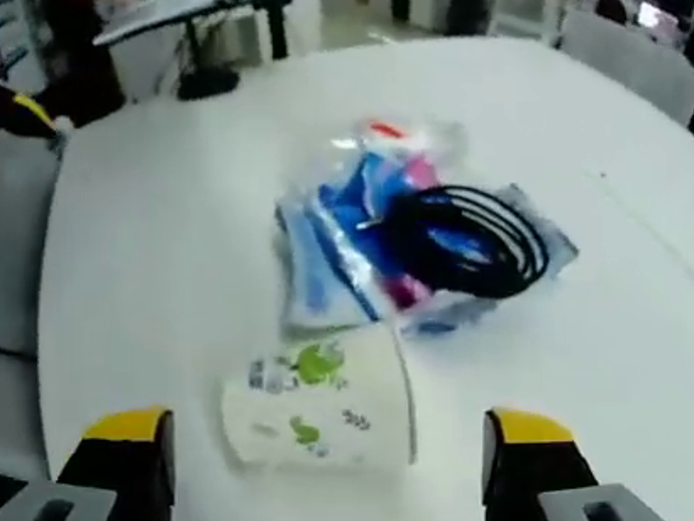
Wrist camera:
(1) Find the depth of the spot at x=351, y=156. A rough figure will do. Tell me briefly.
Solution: The depth is 27 centimeters.
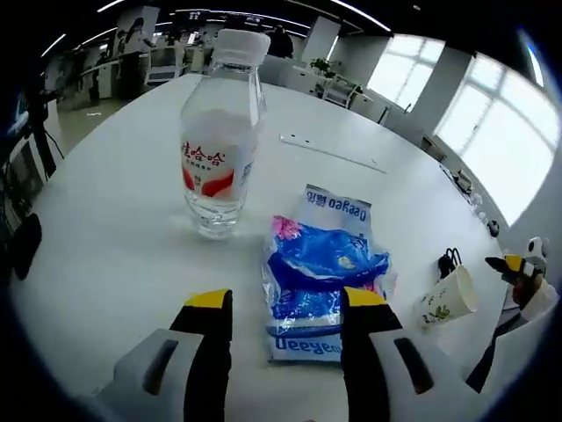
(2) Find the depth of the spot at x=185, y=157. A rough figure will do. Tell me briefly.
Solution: The depth is 11 centimeters.
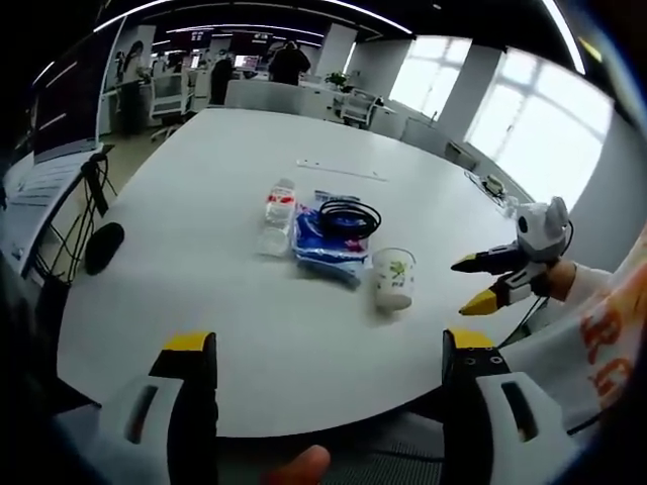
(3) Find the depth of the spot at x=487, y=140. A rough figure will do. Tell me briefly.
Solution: The depth is 194 centimeters.
